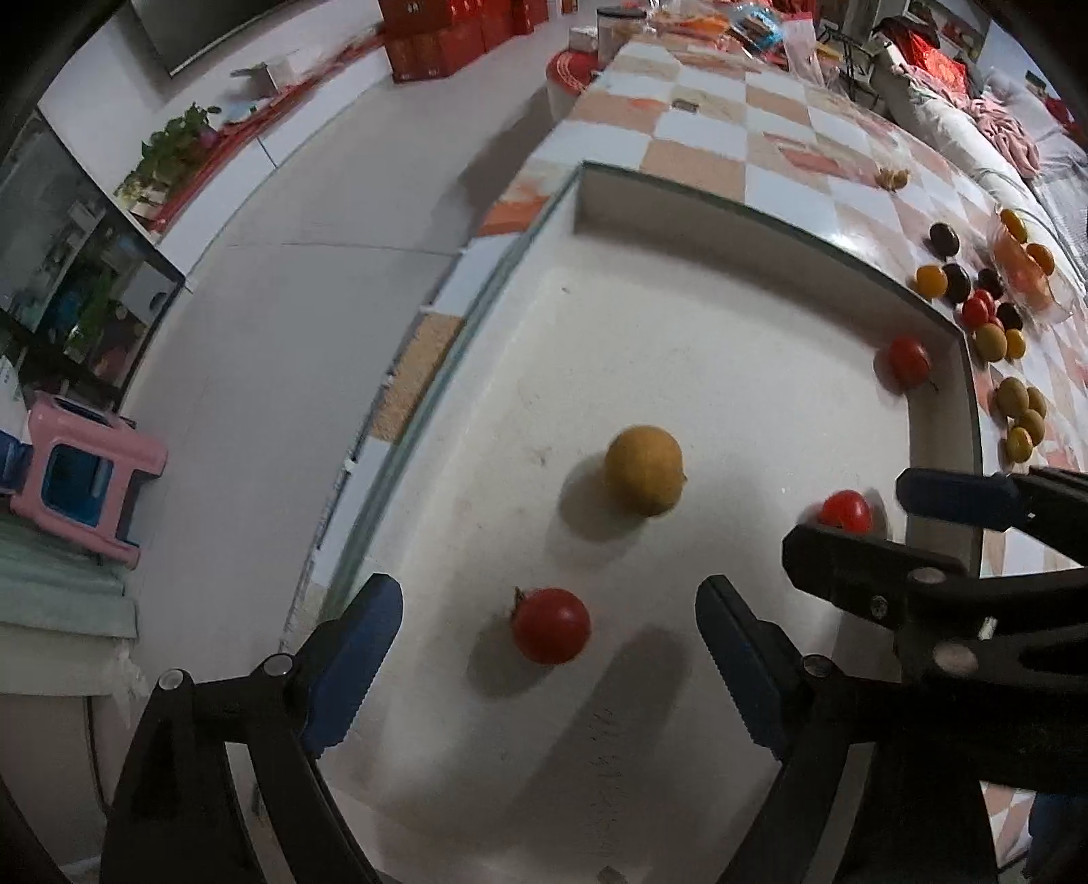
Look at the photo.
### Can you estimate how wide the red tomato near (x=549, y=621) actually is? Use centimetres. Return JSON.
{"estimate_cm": 2.3}

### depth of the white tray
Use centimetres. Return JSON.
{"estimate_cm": 16.7}

